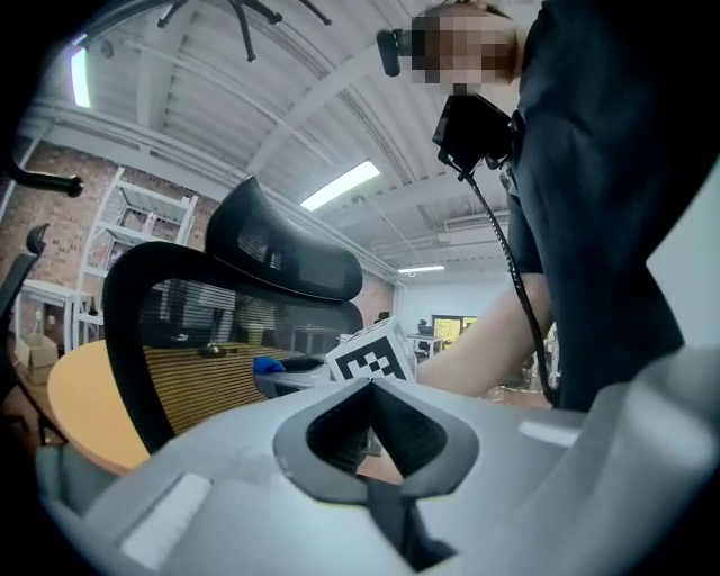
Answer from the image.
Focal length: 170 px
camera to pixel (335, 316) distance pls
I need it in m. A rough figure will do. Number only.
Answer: 0.4
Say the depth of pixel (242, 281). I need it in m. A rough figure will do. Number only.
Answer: 0.2
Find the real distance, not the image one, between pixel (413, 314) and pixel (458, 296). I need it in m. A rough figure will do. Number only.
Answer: 1.4
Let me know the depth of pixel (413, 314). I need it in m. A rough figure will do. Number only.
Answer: 4.9
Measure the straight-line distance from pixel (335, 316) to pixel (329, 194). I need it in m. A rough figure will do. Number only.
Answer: 1.9
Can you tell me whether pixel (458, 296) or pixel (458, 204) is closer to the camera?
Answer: pixel (458, 204)
